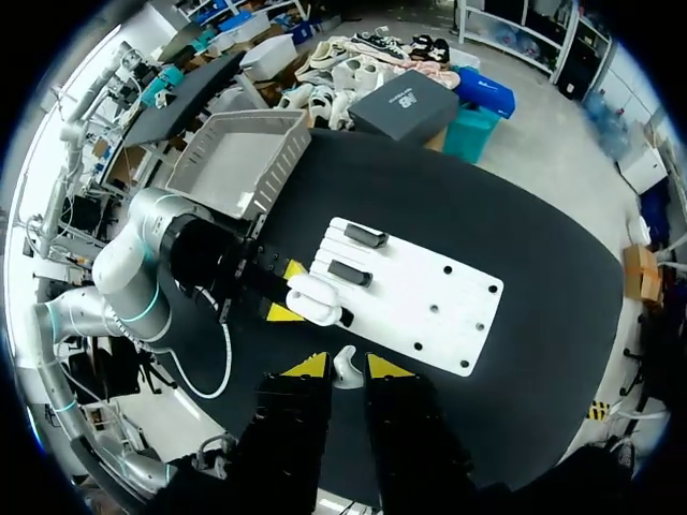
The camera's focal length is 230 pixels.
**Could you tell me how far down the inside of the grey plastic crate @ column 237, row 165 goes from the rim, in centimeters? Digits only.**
8

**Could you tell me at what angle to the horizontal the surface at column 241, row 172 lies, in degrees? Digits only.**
0

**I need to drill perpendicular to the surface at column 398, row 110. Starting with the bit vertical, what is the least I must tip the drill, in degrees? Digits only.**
6

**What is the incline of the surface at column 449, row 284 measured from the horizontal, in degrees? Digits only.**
1

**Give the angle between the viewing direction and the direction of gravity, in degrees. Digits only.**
18

